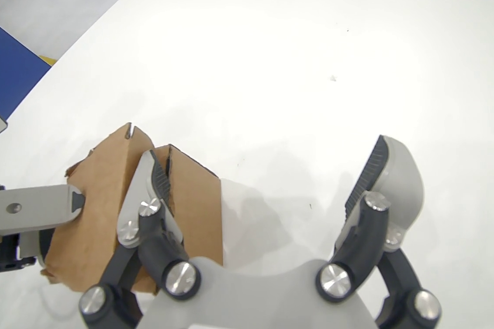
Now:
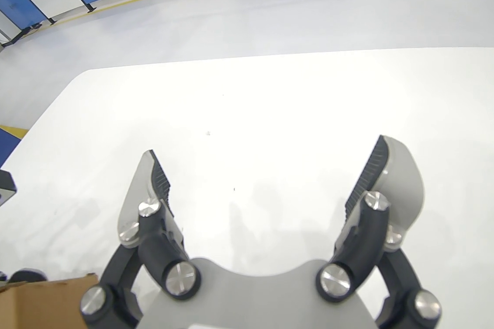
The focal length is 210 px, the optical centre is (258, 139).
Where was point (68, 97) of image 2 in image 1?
[118, 15]
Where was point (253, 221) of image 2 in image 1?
[429, 211]
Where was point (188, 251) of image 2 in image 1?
[323, 237]
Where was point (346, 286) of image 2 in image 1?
on the gripper
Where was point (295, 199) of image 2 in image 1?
[493, 189]
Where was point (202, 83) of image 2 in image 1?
[311, 12]
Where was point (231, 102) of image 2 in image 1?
[363, 40]
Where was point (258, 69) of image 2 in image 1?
[399, 2]
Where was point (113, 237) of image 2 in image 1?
hidden
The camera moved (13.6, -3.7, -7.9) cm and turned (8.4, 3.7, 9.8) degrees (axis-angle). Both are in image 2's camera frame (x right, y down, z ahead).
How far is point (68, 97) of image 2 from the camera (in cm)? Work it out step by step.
Match in image 1: (118, 15)
Lens distortion: too large to triangulate
Depth by eye ≈ 50.9 cm
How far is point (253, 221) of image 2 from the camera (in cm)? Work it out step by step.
Match in image 1: (429, 211)
Lens distortion: small
With the camera's turn undone = (429, 211) rotated by (-8.4, -3.7, -9.8) degrees = (428, 213)
Disparity in x = 428 - 253 = 175 px
Pixels from centre = 428 - 258 = 170 px
Depth = (focal length · move right - pixels from centre · move ahead) / disparity = (210 · 13.6 - 170 · (-7.9)) / 175 = (2856 - (-1343)) / 175 = 4199 / 175 = 24.0 cm
